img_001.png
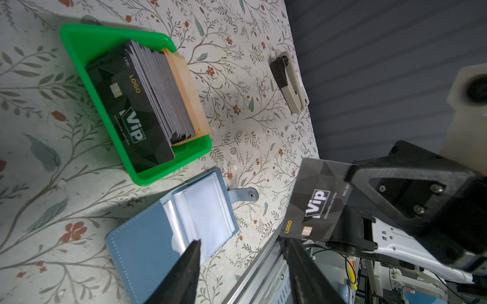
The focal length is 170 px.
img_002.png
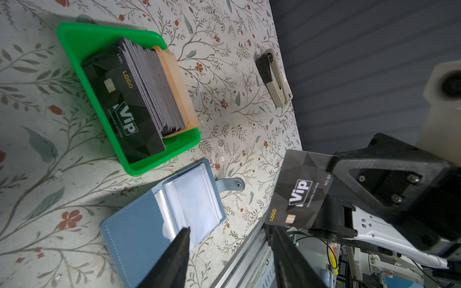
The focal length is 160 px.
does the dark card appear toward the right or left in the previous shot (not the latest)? Right.
